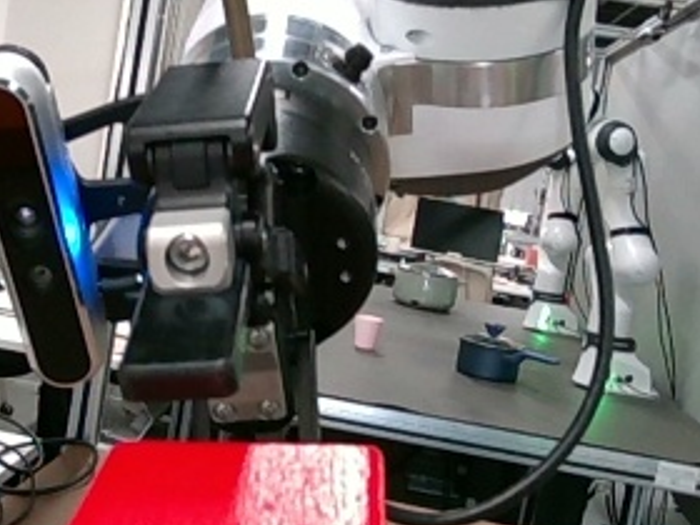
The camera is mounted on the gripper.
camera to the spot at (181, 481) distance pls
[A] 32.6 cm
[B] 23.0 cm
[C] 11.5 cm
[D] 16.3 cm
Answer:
D
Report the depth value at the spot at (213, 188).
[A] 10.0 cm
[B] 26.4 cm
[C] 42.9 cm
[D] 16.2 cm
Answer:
B
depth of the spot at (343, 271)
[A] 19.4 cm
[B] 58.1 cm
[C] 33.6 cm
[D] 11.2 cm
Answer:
C
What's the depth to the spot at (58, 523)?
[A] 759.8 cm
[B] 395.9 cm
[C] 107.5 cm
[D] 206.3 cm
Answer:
C
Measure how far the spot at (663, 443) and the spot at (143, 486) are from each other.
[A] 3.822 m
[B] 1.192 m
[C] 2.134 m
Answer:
C
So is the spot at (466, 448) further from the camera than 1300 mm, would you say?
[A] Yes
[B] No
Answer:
A
